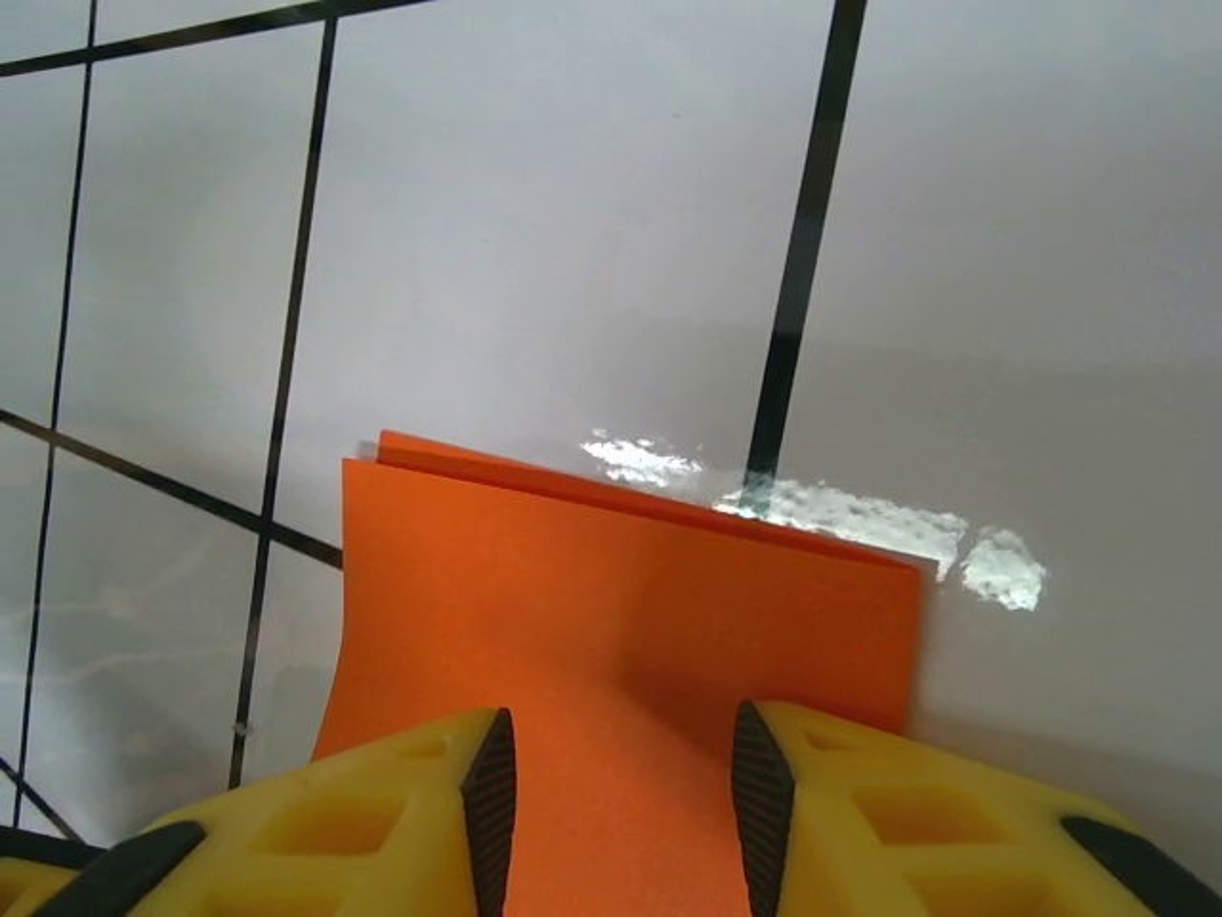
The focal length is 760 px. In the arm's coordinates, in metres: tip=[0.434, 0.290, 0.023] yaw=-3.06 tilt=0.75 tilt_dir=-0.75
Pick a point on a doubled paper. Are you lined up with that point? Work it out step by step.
Doubled paper: pixel (631, 612)
Spot straight below the gripper: (660, 728)
Gap right in the picture ~ -0.004 m
Gap up in the picture ~ 0.015 m
Picture right, in the arm's axes = (cos(yaw), sin(yaw)) = (cos(-3.06), sin(-3.06)) = (-0.997, -0.082)
Picture up, in the arm's axes = (-sin(yaw), cos(yaw)) = (0.082, -0.997)
Move = gap right * picture right + gap up * picture up = -0.004 * (-0.997, -0.082) + 0.015 * (0.082, -0.997) = (0.005, -0.015) m
Goal = tip + move = (0.434, 0.290) + (0.005, -0.015) = (0.439, 0.275) m
Length of the move = sqrt(0.005**2 + (-0.015)**2) = 0.016 m
Lined up (within 0.02 m)? 0.016 < 0.02, so yes
